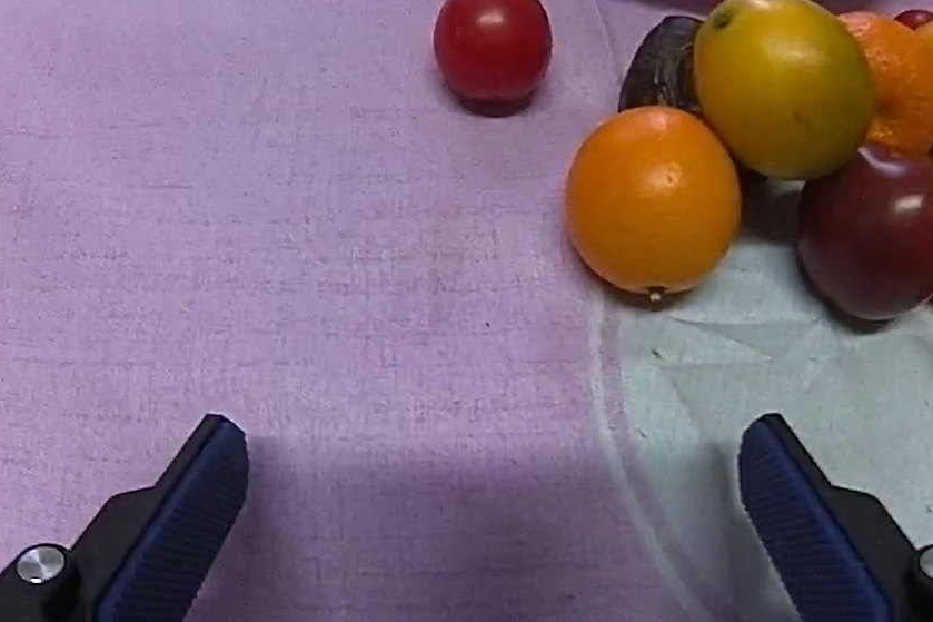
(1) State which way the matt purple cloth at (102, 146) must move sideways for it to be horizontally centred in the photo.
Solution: right
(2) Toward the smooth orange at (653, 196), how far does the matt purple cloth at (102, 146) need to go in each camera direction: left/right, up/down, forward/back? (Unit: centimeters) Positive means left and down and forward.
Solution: (-13.5, 1.7, -3.5)
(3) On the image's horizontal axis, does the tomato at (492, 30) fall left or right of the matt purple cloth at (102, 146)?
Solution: right
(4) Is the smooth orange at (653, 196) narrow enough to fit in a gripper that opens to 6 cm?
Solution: Yes
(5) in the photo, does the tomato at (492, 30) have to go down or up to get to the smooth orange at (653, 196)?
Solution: down
